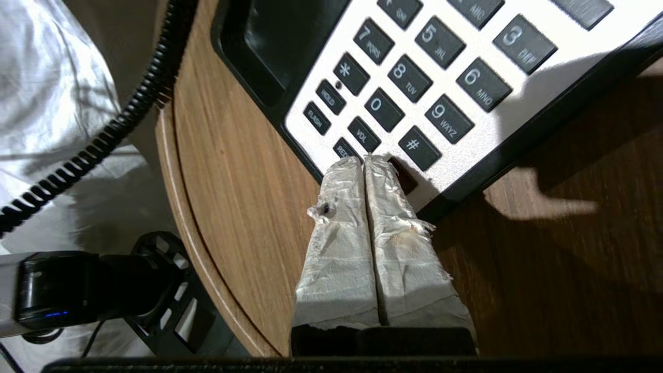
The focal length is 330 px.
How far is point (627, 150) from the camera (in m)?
0.118
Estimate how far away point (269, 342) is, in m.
0.263
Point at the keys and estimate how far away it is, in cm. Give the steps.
Location: (414, 78)
Edge pixels: (395, 64), (423, 93)
Size in the image = √((423 - 395)² + (93 - 64)²) = 40 px
Actual size ≈ 1.5 cm
Distance from the camera = focal length × actual size / size in the image = 330 × 1.5 / 40 = 12.4 cm
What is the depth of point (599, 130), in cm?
12.1
